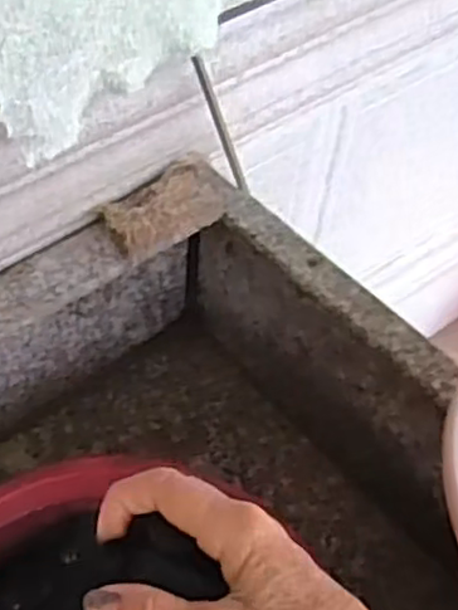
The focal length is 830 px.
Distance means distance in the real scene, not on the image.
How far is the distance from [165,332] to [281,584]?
64.7 cm

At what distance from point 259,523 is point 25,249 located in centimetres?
46.1

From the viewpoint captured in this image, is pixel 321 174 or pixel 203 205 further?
pixel 321 174

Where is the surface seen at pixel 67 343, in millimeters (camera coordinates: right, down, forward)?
(-163, 39, 825)

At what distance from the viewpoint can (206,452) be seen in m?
0.852

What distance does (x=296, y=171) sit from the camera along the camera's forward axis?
3.085 feet

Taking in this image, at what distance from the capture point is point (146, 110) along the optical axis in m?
0.701

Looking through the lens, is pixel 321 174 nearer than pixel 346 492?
No

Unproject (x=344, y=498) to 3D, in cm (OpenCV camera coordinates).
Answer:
(11.3, 19.2, 82.5)

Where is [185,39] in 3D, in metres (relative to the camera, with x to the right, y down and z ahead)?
(-0.032, -0.185, 0.602)

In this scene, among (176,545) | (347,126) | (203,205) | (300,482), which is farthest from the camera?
(347,126)

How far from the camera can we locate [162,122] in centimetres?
74.1

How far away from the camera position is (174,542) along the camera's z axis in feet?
1.079

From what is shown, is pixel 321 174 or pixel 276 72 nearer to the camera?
pixel 276 72

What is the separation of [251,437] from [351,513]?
12.7cm

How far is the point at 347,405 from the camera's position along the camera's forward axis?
779mm

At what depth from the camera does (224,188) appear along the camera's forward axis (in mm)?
785

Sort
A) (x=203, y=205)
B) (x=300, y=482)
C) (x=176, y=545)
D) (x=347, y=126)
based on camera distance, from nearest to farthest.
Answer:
(x=176, y=545), (x=203, y=205), (x=300, y=482), (x=347, y=126)

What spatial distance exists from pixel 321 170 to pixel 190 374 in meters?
0.276

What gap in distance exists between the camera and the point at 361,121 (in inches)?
37.63

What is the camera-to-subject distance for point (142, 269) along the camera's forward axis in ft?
2.767

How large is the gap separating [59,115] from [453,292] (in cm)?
111.7

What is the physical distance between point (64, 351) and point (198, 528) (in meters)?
0.528
